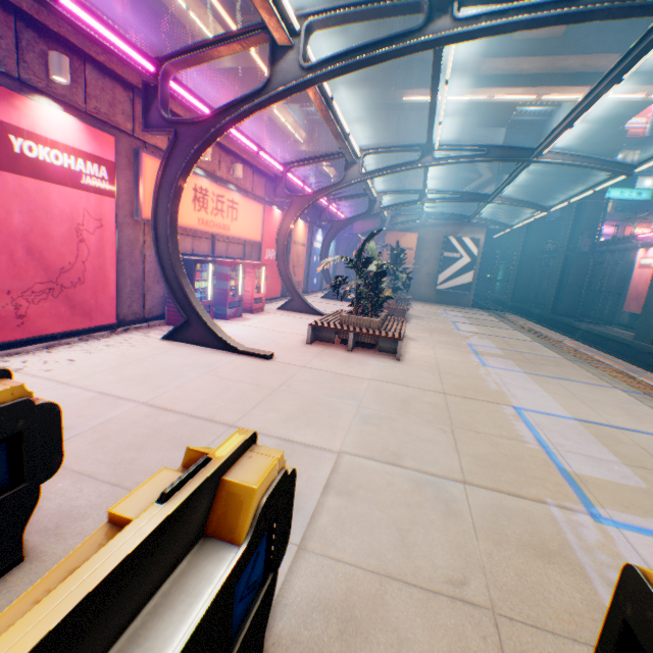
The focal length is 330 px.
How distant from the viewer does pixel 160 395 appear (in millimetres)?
5176

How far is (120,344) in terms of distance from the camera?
295 inches

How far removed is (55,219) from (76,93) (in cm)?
258

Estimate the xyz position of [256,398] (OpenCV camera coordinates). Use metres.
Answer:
(-1.17, 1.20, 5.45)

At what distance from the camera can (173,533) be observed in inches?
47.8

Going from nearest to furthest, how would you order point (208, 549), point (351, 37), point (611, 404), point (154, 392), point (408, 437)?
point (208, 549), point (408, 437), point (154, 392), point (611, 404), point (351, 37)

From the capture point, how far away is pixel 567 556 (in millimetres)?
2934

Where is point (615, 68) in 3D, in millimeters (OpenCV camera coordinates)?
(6032, -5372, 6809)

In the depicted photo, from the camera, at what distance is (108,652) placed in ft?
3.20

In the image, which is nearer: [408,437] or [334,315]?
[408,437]

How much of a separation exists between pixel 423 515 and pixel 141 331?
8327 mm

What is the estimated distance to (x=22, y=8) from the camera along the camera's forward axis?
17.7 feet

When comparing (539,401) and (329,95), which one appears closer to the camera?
(539,401)

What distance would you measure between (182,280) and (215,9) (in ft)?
57.4

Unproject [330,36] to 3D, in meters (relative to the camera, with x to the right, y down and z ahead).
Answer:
(0.19, -15.57, 17.52)

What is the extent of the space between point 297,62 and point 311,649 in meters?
8.42

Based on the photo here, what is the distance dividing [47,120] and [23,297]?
330 cm

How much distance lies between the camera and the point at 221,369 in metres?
6.59

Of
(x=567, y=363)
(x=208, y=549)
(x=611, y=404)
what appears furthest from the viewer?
(x=567, y=363)

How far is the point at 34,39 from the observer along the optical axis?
5734 millimetres

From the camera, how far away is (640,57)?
611 centimetres

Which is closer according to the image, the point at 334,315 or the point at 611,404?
the point at 611,404

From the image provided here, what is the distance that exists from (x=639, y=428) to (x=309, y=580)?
6.90 metres
